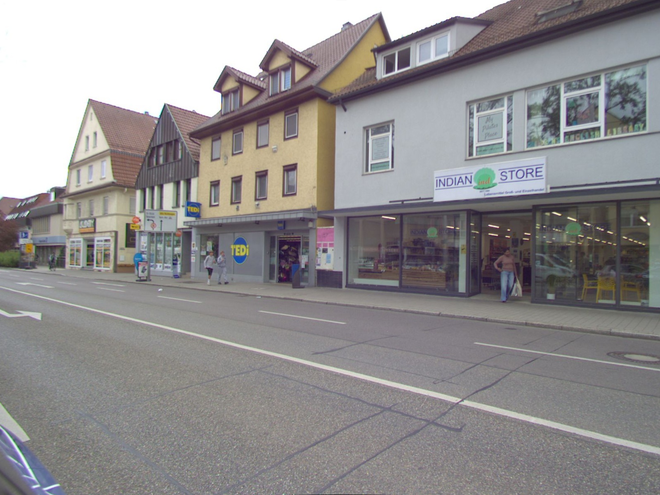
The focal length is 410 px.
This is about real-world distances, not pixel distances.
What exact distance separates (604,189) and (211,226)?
1969 cm

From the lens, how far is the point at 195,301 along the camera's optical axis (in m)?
13.6

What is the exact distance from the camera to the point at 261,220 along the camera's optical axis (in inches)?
800

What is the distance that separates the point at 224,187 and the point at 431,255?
12.3 meters

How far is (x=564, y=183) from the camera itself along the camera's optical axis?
11786 millimetres

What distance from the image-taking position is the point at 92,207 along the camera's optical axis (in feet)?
126

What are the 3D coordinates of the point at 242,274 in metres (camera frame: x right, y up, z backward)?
(-4.71, -1.39, -22.36)

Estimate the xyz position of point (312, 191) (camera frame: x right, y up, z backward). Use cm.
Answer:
(-79, 250, -1892)

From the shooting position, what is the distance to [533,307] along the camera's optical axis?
1144 centimetres

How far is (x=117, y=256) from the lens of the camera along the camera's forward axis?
113 ft

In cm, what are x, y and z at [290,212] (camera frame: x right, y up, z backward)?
(-177, 152, -1851)

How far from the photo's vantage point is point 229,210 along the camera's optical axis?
23.4 m

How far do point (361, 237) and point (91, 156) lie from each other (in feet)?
105

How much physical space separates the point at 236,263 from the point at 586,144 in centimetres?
1715

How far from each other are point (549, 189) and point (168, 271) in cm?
2419

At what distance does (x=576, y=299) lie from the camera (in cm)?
1244

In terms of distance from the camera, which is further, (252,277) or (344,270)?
(252,277)

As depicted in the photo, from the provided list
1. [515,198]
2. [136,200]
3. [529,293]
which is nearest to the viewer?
[515,198]

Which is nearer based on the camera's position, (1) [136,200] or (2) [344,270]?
(2) [344,270]

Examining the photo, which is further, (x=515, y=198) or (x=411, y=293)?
(x=411, y=293)

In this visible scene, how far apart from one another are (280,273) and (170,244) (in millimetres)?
10146

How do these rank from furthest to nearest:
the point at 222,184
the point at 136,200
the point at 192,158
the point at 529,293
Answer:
the point at 136,200, the point at 192,158, the point at 222,184, the point at 529,293

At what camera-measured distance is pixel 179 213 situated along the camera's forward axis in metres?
27.2
